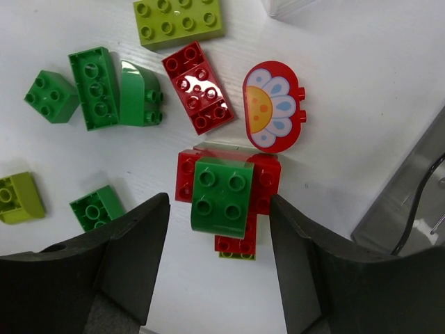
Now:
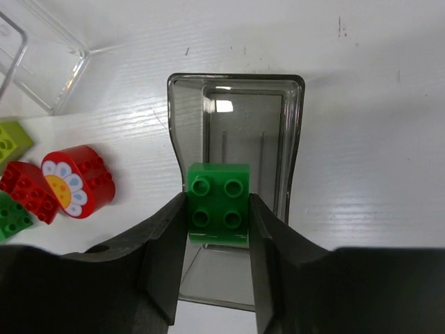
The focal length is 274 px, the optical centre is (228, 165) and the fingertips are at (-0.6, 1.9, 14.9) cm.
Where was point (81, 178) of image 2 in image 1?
[296, 105]
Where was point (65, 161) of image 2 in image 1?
[286, 77]
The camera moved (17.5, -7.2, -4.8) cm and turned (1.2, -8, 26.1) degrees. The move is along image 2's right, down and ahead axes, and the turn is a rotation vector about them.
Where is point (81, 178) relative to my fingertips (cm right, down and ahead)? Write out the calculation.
Match in image 1: (296, 105)
Lens distortion: small
With the camera's turn undone = (296, 105) rotated by (-1.2, 8, -26.1) degrees = (303, 75)
Shift in x = 303 - 81 = 222 px
Pixels from centre = 303 - 228 = 75 px
Depth = (focal length * move right - pixels from centre * move ahead) / shift = (274 * 17.5 - 75 * (-4.8)) / 222 = (4795 - (-360)) / 222 = 5155 / 222 = 23.2 cm
Right of the camera ≈ -12.6 cm
Down from the camera ≈ 1.2 cm
From the fingertips = (right, down, depth) - fingertips = (-12.6, 1.2, 23.2) - (-0.6, 1.9, 14.9) = (-12.0, -0.7, 8.3) cm
Between the fingers? no
